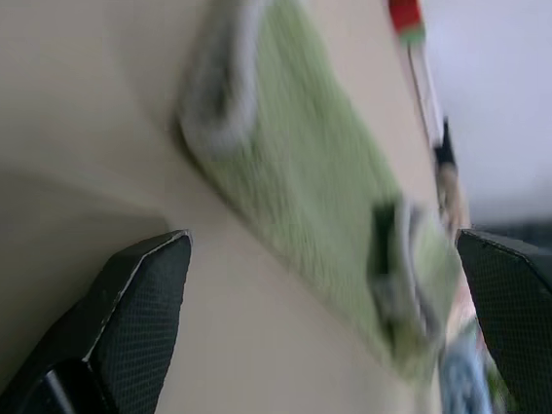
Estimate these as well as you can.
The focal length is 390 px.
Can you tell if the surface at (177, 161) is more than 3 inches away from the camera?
Yes
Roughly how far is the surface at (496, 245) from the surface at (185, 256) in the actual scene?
Roughly 2.8 inches
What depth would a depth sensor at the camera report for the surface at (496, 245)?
Roughly 3.2 inches
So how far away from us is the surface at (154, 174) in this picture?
Roughly 3.6 inches
